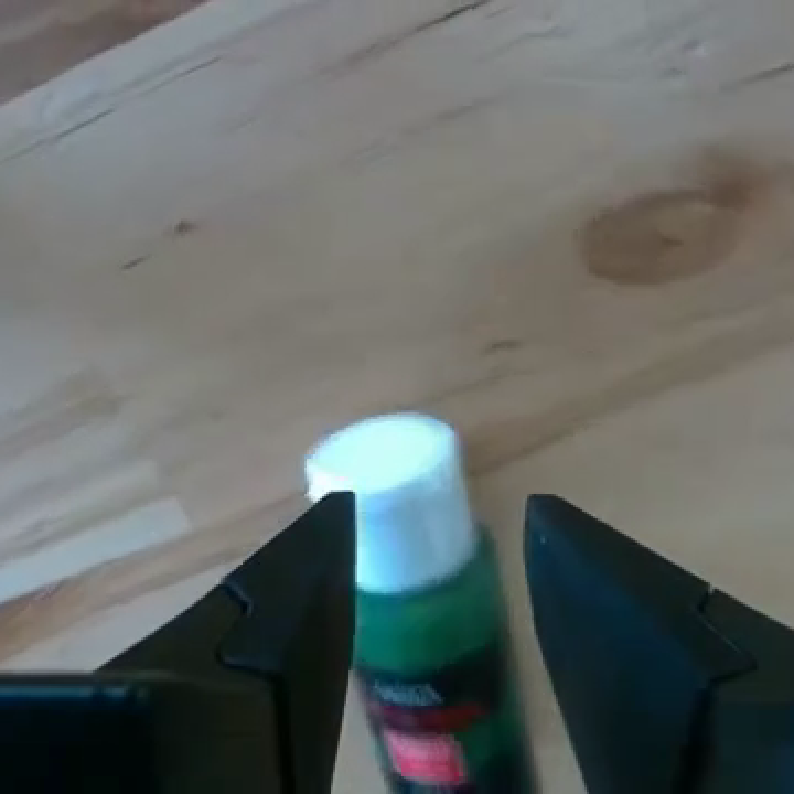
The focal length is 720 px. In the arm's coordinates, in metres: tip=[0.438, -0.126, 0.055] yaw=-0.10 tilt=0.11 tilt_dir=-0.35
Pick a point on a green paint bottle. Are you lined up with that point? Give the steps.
Green paint bottle: at (422, 629)
Where the gripper would land: (419, 481)
Offset right in the picture: about 0.000 m
Offset up in the picture: about -0.026 m
Picture right, in the arm's axes = (cos(yaw), sin(yaw)) = (cos(-0.10), sin(-0.10)) = (0.995, -0.100)
Picture up, in the arm's axes = (-sin(yaw), cos(yaw)) = (0.100, 0.995)
Move = offset right * picture right + offset up * picture up = 0.000 * (0.995, -0.100) + (-0.026) * (0.100, 0.995) = (-0.003, -0.026) m
Target = tip + move = (0.438, -0.126) + (-0.003, -0.026) = (0.435, -0.152) m
Length of the move = sqrt((-0.003)^2 + (-0.026)^2) = 0.026 m
Lined up (within 0.02 m)? 0.026 >= 0.02, so no
